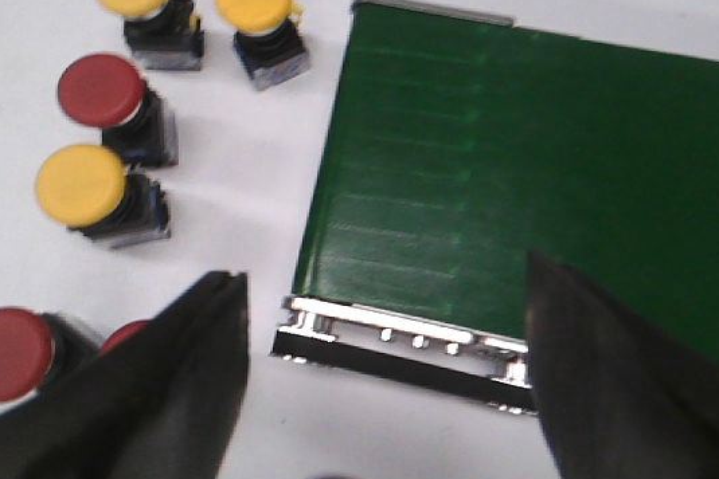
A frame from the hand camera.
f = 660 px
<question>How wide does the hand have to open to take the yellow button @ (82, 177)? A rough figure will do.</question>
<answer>Approximately 4 cm.</answer>
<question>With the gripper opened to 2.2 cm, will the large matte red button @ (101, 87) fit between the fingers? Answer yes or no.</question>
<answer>No.</answer>
